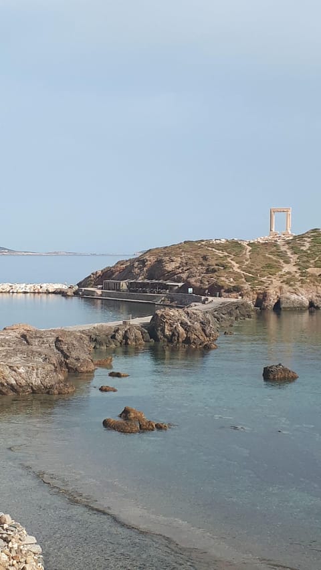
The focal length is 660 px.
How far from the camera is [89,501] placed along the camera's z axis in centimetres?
2408

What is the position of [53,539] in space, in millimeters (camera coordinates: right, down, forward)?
(-3388, 8094, 20953)

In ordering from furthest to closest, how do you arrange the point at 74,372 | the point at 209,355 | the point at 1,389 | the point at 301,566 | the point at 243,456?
1. the point at 209,355
2. the point at 74,372
3. the point at 1,389
4. the point at 243,456
5. the point at 301,566

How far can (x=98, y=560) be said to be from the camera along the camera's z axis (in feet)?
64.7

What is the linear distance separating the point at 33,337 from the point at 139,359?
37.7 ft

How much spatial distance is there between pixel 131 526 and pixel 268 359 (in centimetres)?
3684

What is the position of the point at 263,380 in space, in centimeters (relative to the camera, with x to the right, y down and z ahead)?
(746, 690, 4762)

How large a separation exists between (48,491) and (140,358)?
3229 centimetres

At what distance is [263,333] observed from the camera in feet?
249

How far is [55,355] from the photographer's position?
1804 inches

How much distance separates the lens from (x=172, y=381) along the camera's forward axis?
47.2m

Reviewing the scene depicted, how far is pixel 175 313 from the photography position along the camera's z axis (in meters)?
66.8

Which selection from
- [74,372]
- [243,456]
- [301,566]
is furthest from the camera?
[74,372]

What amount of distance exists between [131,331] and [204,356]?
969 cm

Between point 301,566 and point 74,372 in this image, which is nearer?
point 301,566

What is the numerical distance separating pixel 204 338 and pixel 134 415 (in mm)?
29222

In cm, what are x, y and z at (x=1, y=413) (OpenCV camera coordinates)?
(-883, 711, 3650)

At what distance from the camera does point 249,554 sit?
2020 cm

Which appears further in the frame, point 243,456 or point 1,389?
point 1,389

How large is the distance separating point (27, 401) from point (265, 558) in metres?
22.0

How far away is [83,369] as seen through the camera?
48.0 metres

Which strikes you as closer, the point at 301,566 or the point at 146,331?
the point at 301,566

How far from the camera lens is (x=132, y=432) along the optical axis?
3297 centimetres
